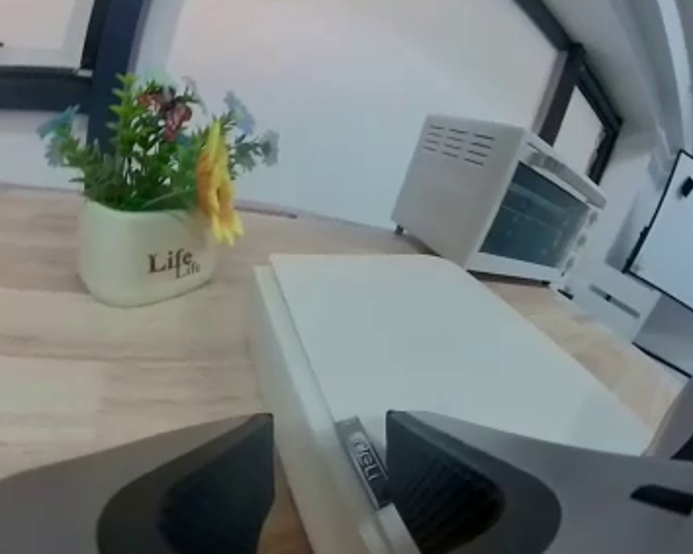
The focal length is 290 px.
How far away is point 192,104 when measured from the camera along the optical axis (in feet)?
0.618

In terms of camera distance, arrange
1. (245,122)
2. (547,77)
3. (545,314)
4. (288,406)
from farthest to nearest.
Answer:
(547,77)
(545,314)
(245,122)
(288,406)

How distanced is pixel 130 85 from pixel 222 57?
650mm

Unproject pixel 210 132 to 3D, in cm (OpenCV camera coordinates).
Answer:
(-8.6, -9.2, 16.5)

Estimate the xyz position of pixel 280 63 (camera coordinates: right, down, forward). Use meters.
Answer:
(-0.175, -0.579, 0.678)

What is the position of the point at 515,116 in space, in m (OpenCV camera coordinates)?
(0.771, -0.721, 1.129)

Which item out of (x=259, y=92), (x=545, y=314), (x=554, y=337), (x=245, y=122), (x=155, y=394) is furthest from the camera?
(x=259, y=92)

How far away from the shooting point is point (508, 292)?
525 mm

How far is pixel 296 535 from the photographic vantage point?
0.375 feet

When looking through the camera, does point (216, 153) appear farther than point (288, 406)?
Yes

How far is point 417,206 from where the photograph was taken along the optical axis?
59.2 cm

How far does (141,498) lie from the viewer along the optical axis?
4.5 cm

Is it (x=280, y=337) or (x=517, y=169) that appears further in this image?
(x=517, y=169)

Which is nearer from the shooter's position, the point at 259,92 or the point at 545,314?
the point at 545,314

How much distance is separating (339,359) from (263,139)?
8.87 inches

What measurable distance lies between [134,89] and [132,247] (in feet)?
0.377

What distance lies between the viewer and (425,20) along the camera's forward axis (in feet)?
2.486

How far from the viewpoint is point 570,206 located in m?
0.530

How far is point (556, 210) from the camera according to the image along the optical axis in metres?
0.529

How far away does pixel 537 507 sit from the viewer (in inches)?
1.68

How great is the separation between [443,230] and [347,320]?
17.04 inches

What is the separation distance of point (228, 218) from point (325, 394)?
0.500ft

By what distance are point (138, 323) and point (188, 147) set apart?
0.140 metres
